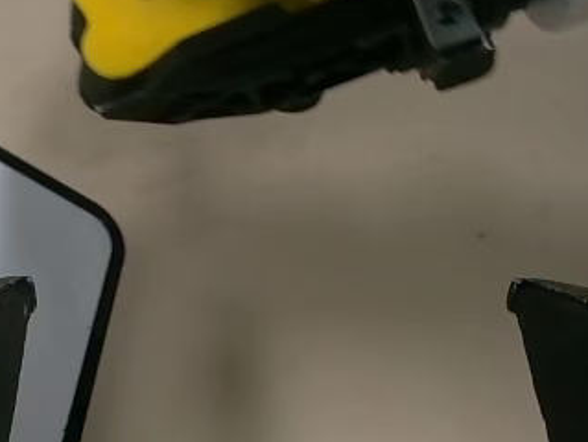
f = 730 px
What's the 3D distance the eraser located at (196, 0) to the point at (120, 89)? Use m. Tell me briefly.
About 0.042m apart.
How much farther into the scene does the eraser located at (196, 0) lie than the point at (542, 385)? Use m. Answer in a sentence.
The eraser located at (196, 0) is 0.097m farther back.
Quick one: depth of the point at (120, 102)? Use m. Answer in a sentence.
The depth is 0.173m.
Tell me the distance between the point at (426, 23) and the point at (542, 385). Use m. Tell me briefly.
Straight line: 0.090m.
Give me the direct distance from the point at (120, 102) to the point at (450, 67). Use m. Tell me briefly.
Best guess: 0.077m.
